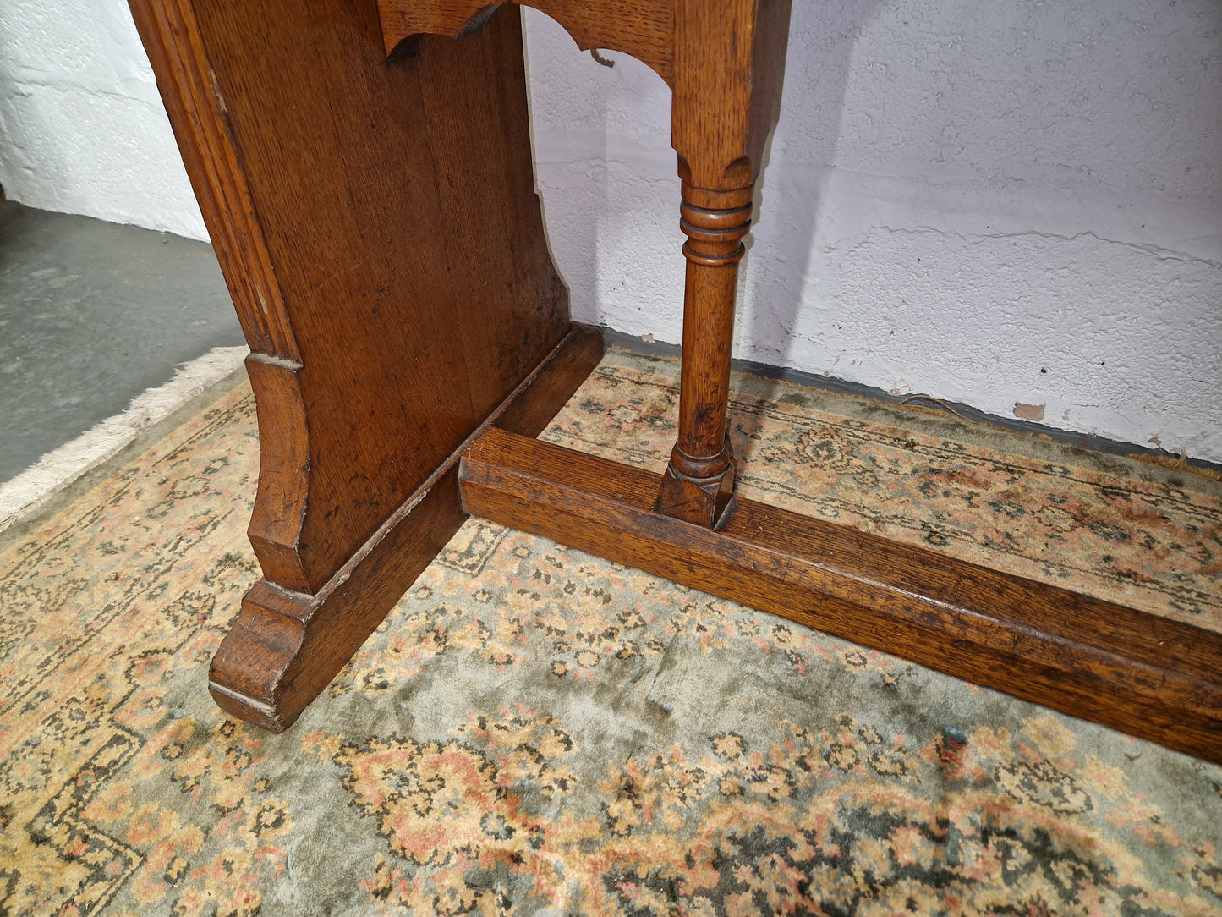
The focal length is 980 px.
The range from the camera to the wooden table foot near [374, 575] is 77.0 centimeters.
